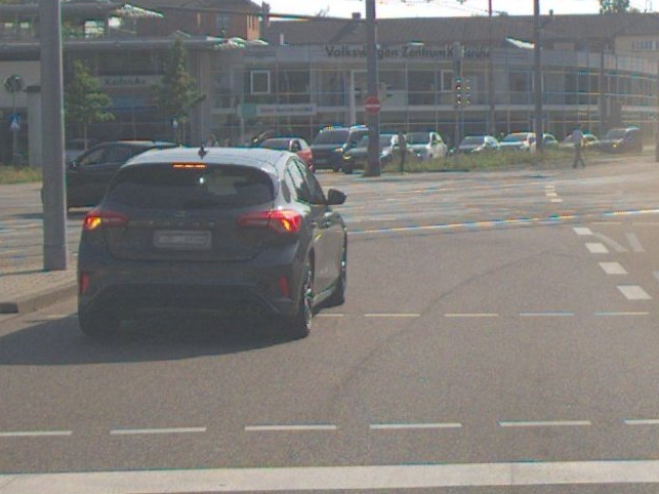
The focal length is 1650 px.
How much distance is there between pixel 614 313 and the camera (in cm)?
1494

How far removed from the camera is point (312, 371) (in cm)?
1123

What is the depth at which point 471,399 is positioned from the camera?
10.1 m

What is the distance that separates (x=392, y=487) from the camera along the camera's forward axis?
738 cm

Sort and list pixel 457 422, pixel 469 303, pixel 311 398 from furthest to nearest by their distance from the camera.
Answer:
pixel 469 303 > pixel 311 398 > pixel 457 422

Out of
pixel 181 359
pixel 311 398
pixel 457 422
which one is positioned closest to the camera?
pixel 457 422

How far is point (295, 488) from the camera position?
24.3ft

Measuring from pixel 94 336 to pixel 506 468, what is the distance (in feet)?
18.9

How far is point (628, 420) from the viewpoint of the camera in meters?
9.02

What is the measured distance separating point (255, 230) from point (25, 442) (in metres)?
3.77

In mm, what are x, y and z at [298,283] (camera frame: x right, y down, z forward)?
(-220, 251, 12323)

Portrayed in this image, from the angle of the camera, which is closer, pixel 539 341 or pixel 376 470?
pixel 376 470

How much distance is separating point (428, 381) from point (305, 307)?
2.01 meters

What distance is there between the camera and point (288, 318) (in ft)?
40.9

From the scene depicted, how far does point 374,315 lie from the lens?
14.8 meters

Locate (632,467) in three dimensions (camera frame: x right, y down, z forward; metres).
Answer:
(1.45, 1.01, 7.87)

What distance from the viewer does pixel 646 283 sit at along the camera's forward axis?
58.6ft

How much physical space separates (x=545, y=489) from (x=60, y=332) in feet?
22.8

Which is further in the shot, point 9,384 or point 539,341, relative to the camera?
point 539,341

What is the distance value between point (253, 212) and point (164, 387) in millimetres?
1979

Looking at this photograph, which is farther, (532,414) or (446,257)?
(446,257)

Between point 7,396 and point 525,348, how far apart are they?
3910 millimetres

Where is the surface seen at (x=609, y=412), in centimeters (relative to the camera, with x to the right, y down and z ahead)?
(158, 90, 931)
